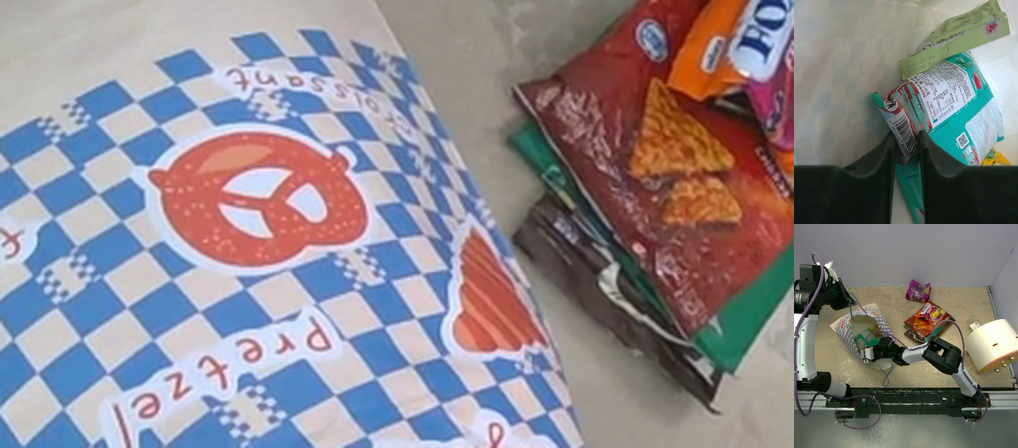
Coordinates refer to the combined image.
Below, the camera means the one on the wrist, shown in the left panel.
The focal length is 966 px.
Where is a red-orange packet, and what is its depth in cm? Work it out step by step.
Location: (681, 157)
Opposite edges: (625, 16), (784, 248)
Size in pixels = √((784 - 625)² + (248 - 16)²) = 281 px
True size ≈ 16.7 cm
Depth = focal length · true size / size in pixels = 966 · 16.7 / 281 = 57.4 cm
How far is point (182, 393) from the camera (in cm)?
21.4
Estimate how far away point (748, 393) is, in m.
0.651
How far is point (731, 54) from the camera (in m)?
0.523
